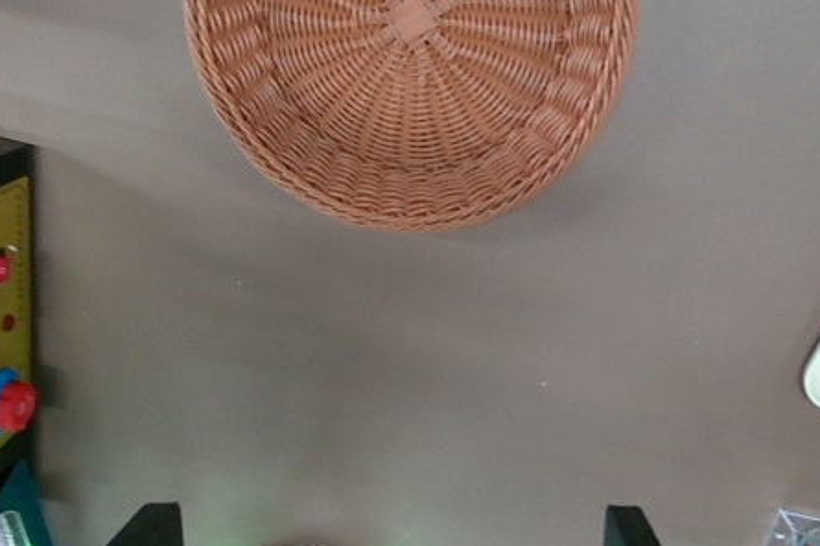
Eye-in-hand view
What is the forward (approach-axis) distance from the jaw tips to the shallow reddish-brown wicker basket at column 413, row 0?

368 millimeters

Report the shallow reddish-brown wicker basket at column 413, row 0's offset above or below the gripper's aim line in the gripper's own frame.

up: 192 millimeters

